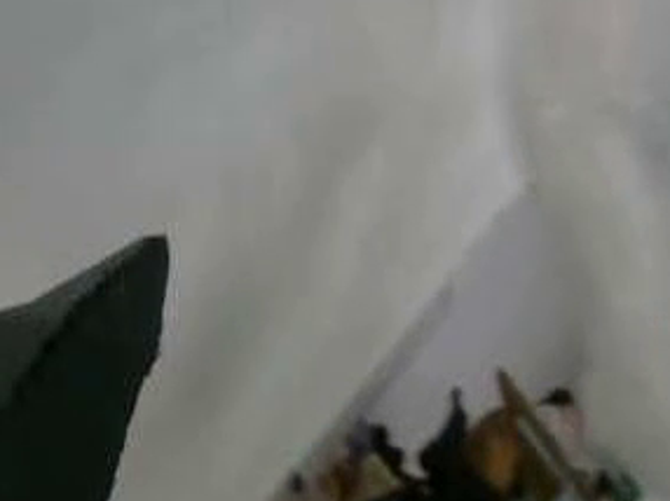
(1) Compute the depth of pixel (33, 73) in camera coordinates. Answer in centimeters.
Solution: 39.2 cm
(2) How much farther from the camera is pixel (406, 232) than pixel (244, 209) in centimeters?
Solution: 14.7 cm
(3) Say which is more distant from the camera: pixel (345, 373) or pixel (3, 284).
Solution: pixel (345, 373)
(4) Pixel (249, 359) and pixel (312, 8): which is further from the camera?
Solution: pixel (249, 359)
